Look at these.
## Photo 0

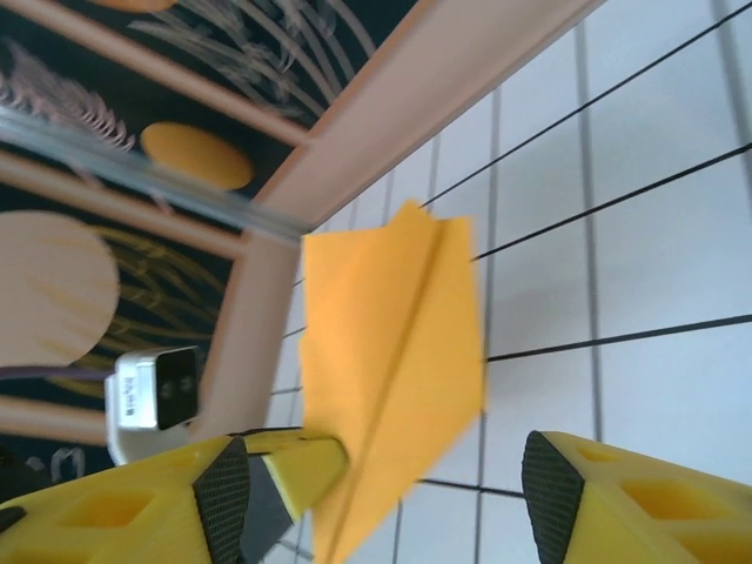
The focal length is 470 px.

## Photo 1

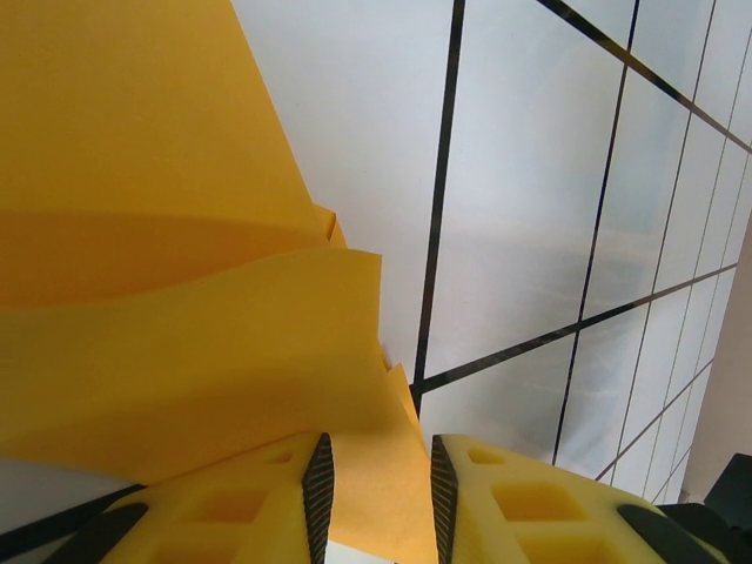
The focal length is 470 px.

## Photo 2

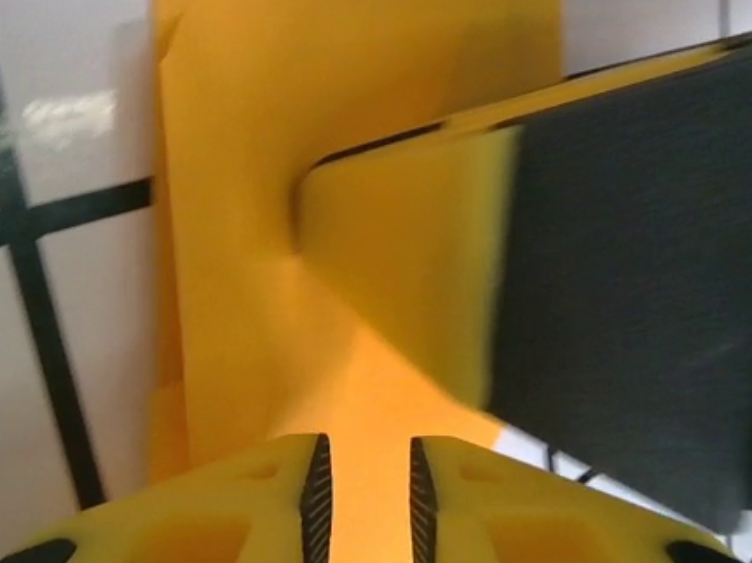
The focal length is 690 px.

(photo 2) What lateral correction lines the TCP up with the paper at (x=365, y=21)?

0.1 centimeters to the left

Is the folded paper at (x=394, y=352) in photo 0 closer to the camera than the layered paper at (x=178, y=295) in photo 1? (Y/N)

N

